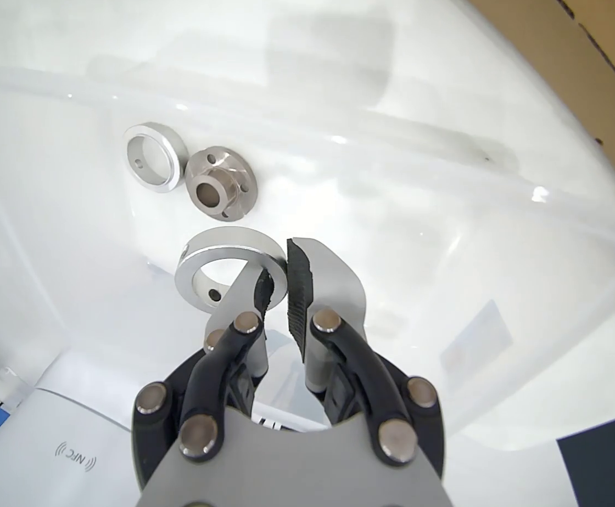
<question>How far is the point at column 77, row 389 away from the point at column 123, row 9? (in cm)</question>
<answer>33.3</answer>
<question>Q: distance between the point at column 489, row 345 and the point at column 576, row 296? (in cm)</question>
<answer>7.8</answer>
<question>What's the camera's distance to the point at column 77, row 389? (in cm)</question>
<answer>25.2</answer>
<question>Compared with the point at column 59, row 216, is the point at column 417, row 218 farther from the camera?</question>
<answer>no</answer>
<question>Please determine how far apart the point at column 417, row 218 and the point at column 111, row 425 are. (in cm)</question>
<answer>34.0</answer>
<question>Which object lies further away from the lens, the point at column 123, row 9 or the point at column 576, row 296?</question>
<answer>point at column 576, row 296</answer>
